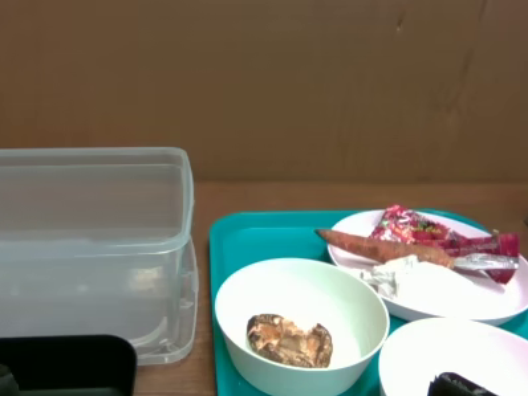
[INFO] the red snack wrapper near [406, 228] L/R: Right
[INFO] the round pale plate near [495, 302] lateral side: Right
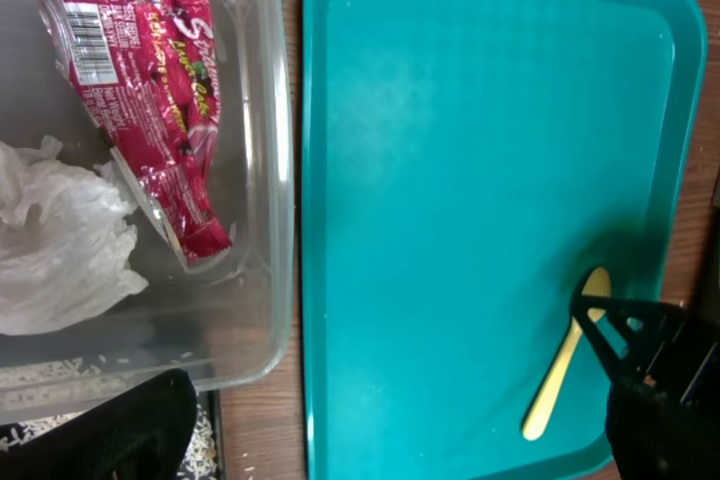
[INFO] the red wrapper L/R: Left
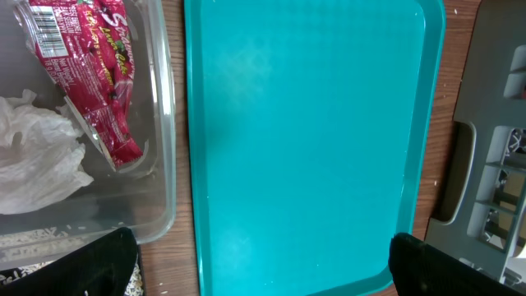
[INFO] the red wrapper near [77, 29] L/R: Left
